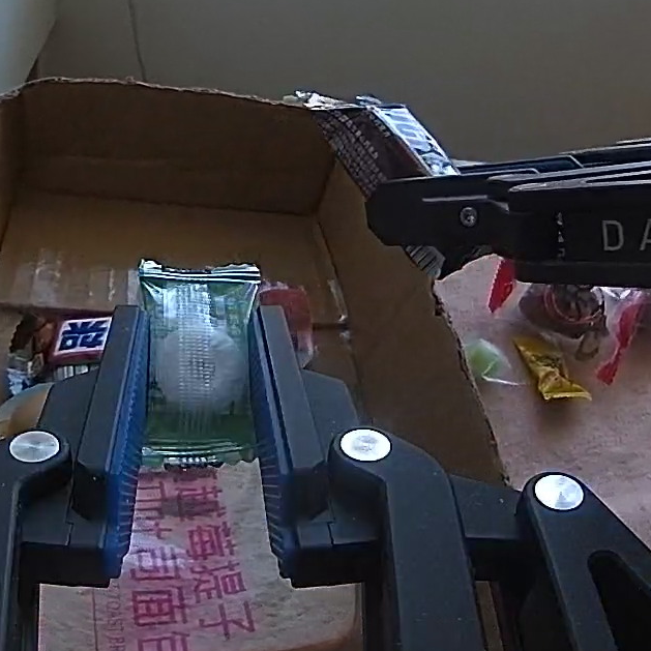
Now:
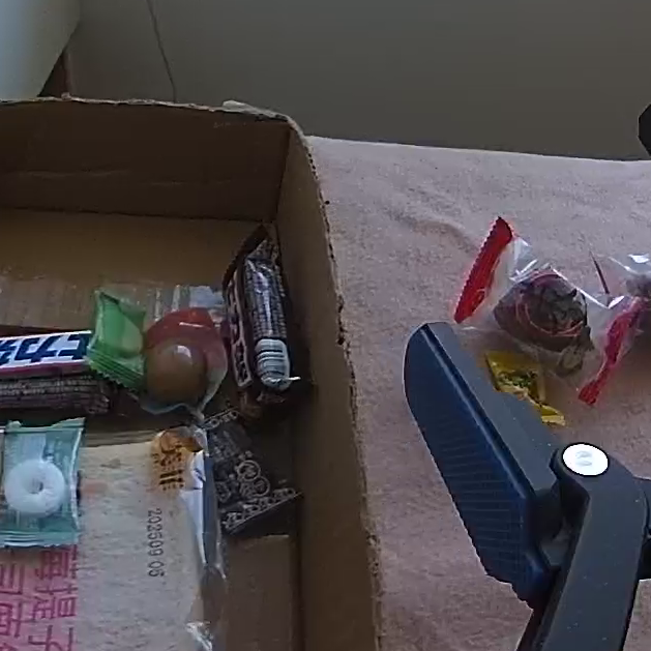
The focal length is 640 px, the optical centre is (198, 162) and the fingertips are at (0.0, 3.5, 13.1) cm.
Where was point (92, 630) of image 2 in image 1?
[255, 605]
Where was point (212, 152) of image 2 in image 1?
[264, 145]
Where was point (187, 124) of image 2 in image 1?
[245, 116]
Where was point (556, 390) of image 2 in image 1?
[577, 371]
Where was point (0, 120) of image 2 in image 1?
[57, 99]
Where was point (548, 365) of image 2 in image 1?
[566, 350]
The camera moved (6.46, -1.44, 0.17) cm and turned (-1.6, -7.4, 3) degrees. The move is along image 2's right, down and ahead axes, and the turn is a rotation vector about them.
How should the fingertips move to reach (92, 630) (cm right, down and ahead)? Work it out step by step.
Match in image 1: (255, 605)
Lens distortion: too large to triangulate
Depth by eye ≈ 13.0 cm
Right of the camera ≈ -2.7 cm
Down from the camera ≈ 12.0 cm
From the fingertips = (right, down, depth) - fingertips = (-2.7, 12.0, 13.0) - (0.0, 3.5, 13.1) = (-2.7, 8.5, -0.1) cm
Between the fingers? no
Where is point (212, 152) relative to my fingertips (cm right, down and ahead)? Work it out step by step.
Match in image 1: (264, 145)
Lens distortion: small
With the camera's turn undone = (264, 145) rotated by (1.6, 7.4, -3) degrees = (348, 121)
Shift in x = 348 - 212 = 136 px
Pixels from centre = 348 - 198 = 150 px
Depth = (focal length × move right - pixels from centre × move ahead) / shift = (640 × 6.46 - 150 × 0.17) / 136 = (4134.4 - 25.5) / 136 = 4108.9 / 136 = 30.2 cm
Right of the camera = (x - centre x) × depth / focal length = (212 - 198) × 30.2 / 640 = 0.7 cm
Down from the camera = (y - centre y) × depth / focal length = (152 - 162) × 30.2 / 640 = -0.5 cm
From the fingertips = (right, down, depth) - fingertips = (0.7, -0.5, 30.2) - (0.0, 3.5, 13.1) = (0.7, -4.0, 17.1) cm
Between the fingers? no
